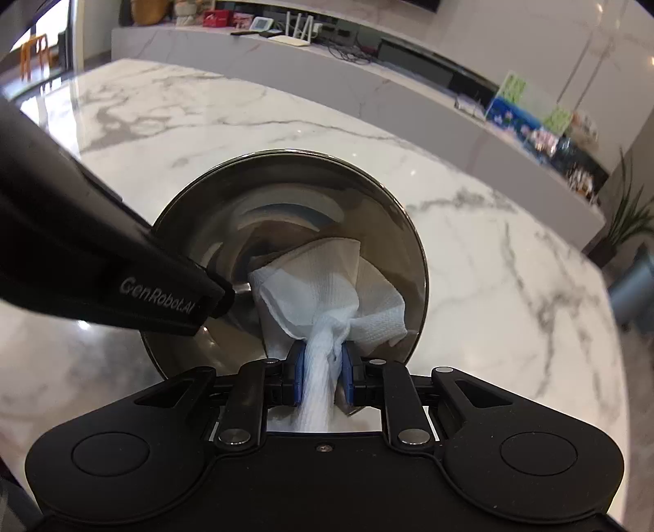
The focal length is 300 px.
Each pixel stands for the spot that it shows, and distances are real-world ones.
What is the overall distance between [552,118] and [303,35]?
1333 millimetres

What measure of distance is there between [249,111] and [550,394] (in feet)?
1.634

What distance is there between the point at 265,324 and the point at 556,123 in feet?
5.431

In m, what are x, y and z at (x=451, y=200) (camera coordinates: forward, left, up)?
(0.363, -0.163, 0.097)

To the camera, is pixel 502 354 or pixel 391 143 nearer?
pixel 502 354

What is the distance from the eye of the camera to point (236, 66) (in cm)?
131.5

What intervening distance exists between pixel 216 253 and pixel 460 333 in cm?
20.0

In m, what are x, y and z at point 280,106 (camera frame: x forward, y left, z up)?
(0.415, 0.068, 0.258)

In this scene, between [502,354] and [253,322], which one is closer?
[253,322]

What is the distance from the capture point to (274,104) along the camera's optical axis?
1.362 feet

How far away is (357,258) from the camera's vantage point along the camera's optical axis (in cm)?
14.2

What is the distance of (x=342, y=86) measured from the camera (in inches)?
48.12

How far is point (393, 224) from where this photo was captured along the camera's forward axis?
126 mm

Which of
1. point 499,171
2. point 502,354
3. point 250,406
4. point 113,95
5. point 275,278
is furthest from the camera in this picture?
point 499,171

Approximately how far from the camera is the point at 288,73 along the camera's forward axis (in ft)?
4.136

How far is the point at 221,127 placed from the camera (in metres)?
0.340

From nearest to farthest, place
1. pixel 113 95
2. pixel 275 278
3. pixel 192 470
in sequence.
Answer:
1. pixel 192 470
2. pixel 275 278
3. pixel 113 95

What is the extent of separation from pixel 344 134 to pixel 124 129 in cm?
30.3

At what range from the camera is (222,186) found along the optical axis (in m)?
0.114

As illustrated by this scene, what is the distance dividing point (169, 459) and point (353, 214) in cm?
11.4

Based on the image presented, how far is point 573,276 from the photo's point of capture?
1.172 ft

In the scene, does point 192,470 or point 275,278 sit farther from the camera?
point 275,278

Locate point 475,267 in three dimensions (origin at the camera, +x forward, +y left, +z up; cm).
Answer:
(29.2, -15.6, 0.8)
